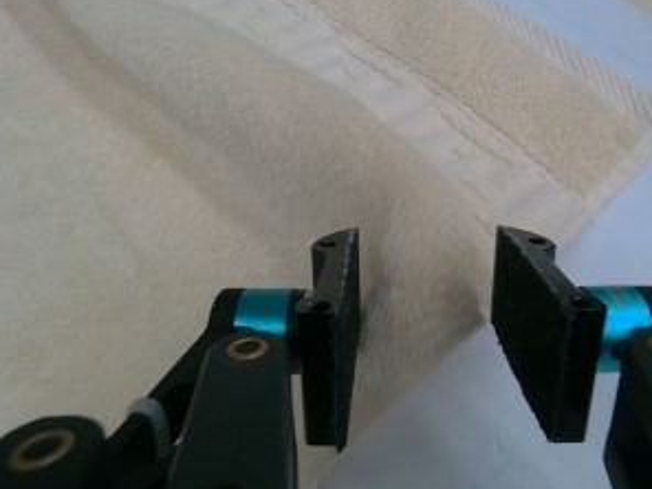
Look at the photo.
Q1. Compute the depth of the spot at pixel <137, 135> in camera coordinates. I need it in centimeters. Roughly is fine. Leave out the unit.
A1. 17

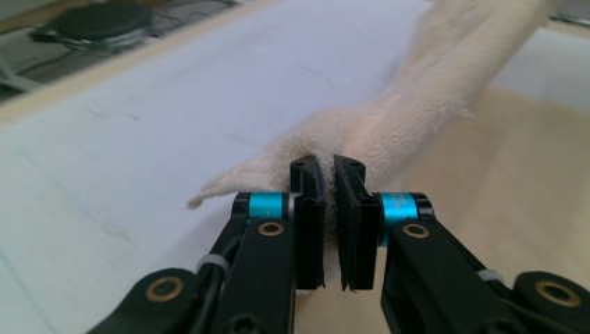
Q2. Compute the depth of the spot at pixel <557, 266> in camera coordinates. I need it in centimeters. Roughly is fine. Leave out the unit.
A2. 21

